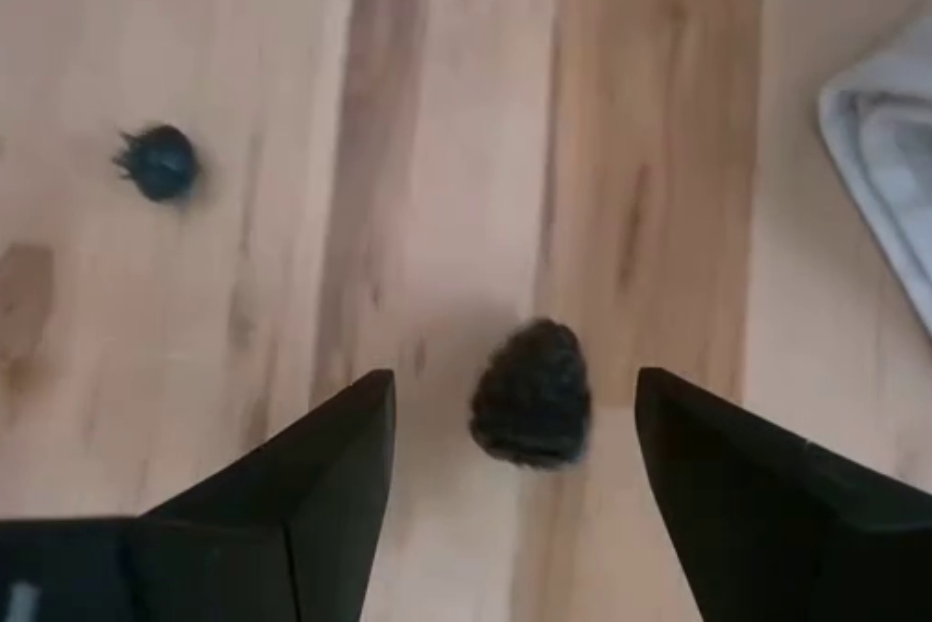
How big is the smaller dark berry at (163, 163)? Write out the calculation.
True span ≈ 1.6 cm
Opposite edges: (122, 174), (197, 155)
Span in pixels = sqrt((197 - 122)^2 + (174 - 155)^2) = 77 px
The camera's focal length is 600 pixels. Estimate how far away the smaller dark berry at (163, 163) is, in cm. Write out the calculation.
Distance = focal length * true span / span in pixels = 600 * 1.6 / 77 = 12.5 cm
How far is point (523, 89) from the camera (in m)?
0.127
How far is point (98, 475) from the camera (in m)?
0.124
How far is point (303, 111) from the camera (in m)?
0.128
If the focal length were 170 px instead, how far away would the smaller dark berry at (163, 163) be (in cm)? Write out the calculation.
Distance = focal length * true span / span in pixels = 170 * 1.6 / 77 = 3.5 cm
